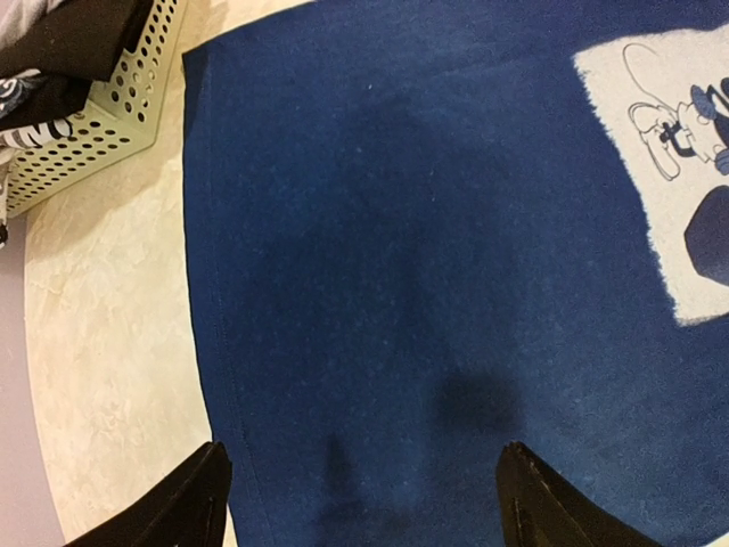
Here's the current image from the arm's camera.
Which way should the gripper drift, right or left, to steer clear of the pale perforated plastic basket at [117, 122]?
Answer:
right
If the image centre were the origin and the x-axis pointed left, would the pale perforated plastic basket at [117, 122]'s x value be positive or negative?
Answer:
positive
